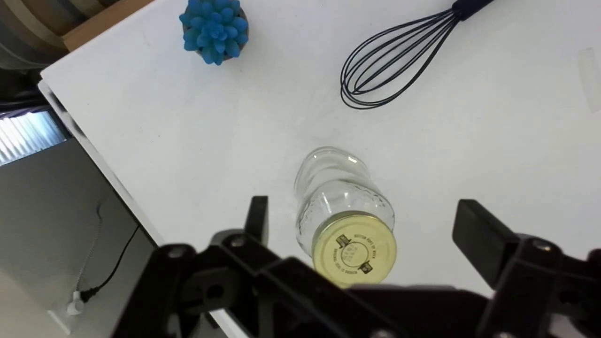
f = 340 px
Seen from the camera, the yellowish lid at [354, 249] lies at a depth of 26 centimetres.
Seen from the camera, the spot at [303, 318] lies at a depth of 8 centimetres.
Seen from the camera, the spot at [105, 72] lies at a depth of 39 centimetres.
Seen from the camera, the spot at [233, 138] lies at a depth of 41 centimetres.
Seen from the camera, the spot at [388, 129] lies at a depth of 41 centimetres.
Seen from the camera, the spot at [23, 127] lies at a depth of 87 centimetres.
